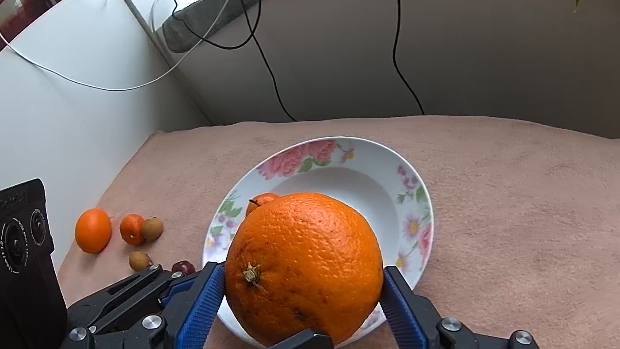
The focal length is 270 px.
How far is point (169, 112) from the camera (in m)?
0.559
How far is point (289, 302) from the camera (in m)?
0.091
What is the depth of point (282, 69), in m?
0.426
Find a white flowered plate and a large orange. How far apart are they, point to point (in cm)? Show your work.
White flowered plate: pixel (361, 173), depth: about 21.8 cm
Large orange: pixel (305, 259), depth: about 9.3 cm
Gap in the image plane: about 6.5 cm
Depth gap = 21.8 - 9.3 = 12.5 cm
Straight-line distance = sqrt(gap in the image plane^2 + depth gap^2) = sqrt(6.5^2 + 12.5^2) = 14.1 cm
